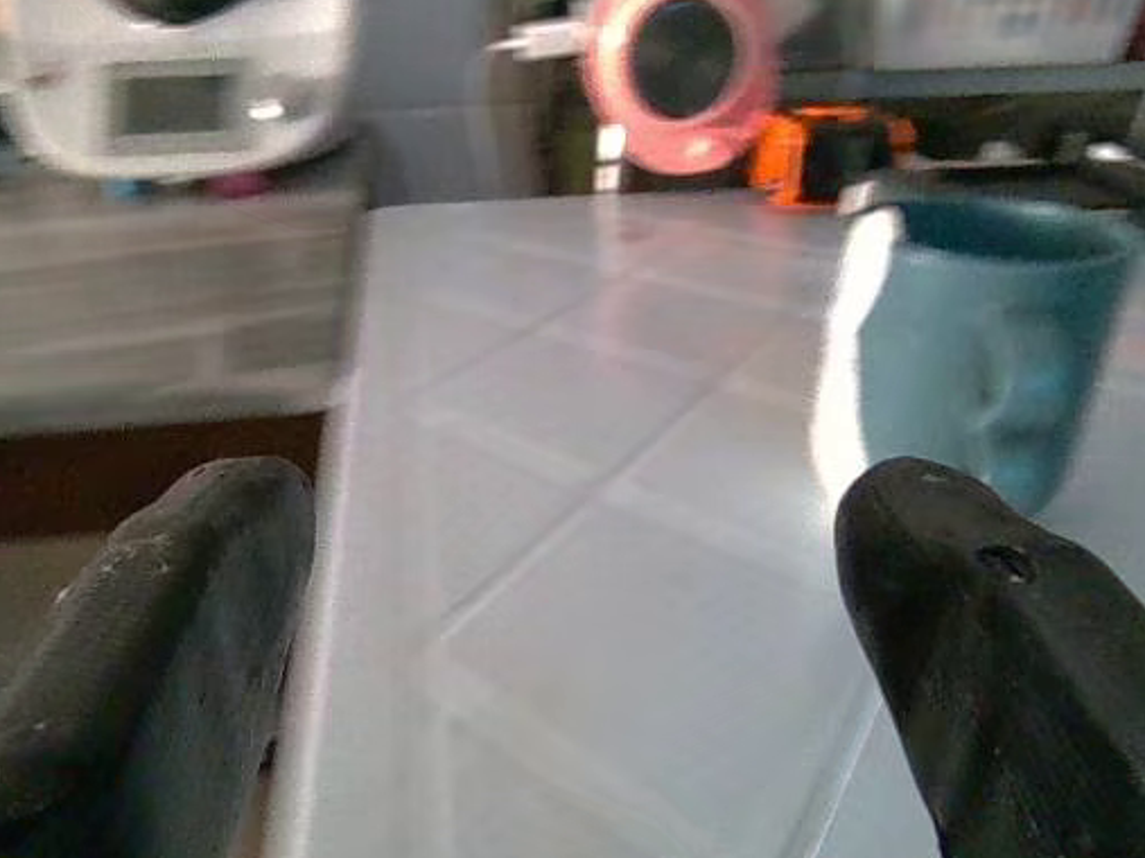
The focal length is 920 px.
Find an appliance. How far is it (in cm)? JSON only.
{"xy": [186, 53], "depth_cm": 73.9}
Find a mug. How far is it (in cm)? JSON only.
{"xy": [985, 337], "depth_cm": 23.6}
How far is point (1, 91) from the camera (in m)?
0.854
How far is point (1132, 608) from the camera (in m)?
0.068
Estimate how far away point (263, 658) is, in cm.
8.6
